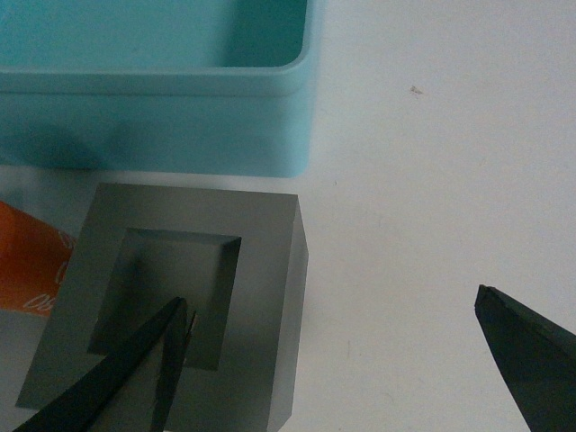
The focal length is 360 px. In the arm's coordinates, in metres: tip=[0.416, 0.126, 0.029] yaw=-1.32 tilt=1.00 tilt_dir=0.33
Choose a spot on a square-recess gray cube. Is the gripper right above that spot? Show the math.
Square-recess gray cube: at (227, 251)
Spot straight below the gripper: (323, 351)
Error right in the picture ~ -0.038 m
Error up in the picture ~ 0.032 m
Picture right, in the arm's axes = (cos(yaw), sin(yaw)) = (cos(-1.32), sin(-1.32)) = (0.248, -0.969)
Picture up, in the arm's axes = (-sin(yaw), cos(yaw)) = (0.969, 0.248)
Move = error right * picture right + error up * picture up = -0.038 * (0.248, -0.969) + 0.032 * (0.969, 0.248) = (0.022, 0.045) m
Goal = tip + move = (0.416, 0.126) + (0.022, 0.045) = (0.438, 0.171) m
Length of the move = sqrt(0.022**2 + 0.045**2) = 0.050 m
Lined up (within 0.02 m)? 0.050 >= 0.02, so no
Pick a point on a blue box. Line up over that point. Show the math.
Blue box: at (199, 85)
Spot straight below the gripper: (323, 351)
Error right in the picture ~ -0.049 m
Error up in the picture ~ 0.098 m
Picture right, in the arm's axes = (cos(yaw), sin(yaw)) = (cos(-1.32), sin(-1.32)) = (0.248, -0.969)
Picture up, in the arm's axes = (-sin(yaw), cos(yaw)) = (0.969, 0.248)
Move = error right * picture right + error up * picture up = -0.049 * (0.248, -0.969) + 0.098 * (0.969, 0.248) = (0.083, 0.072) m
Goal = tip + move = (0.416, 0.126) + (0.083, 0.072) = (0.499, 0.198) m
Length of the move = sqrt(0.083**2 + 0.072**2) = 0.110 m
Lined up before moving (within 0.02 m)? 0.110 >= 0.02, so no
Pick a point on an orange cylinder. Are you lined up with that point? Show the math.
Orange cylinder: at (34, 249)
Spot straight below the gripper: (323, 351)
Error right in the picture ~ -0.131 m
Error up in the picture ~ 0.036 m
Picture right, in the arm's axes = (cos(yaw), sin(yaw)) = (cos(-1.32), sin(-1.32)) = (0.248, -0.969)
Picture up, in the arm's axes = (-sin(yaw), cos(yaw)) = (0.969, 0.248)
Move = error right * picture right + error up * picture up = -0.131 * (0.248, -0.969) + 0.036 * (0.969, 0.248) = (0.002, 0.136) m
Goal = tip + move = (0.416, 0.126) + (0.002, 0.136) = (0.418, 0.262) m
Length of the move = sqrt(0.002**2 + 0.136**2) = 0.136 m
Lined up (within 0.02 m)? 0.136 >= 0.02, so no
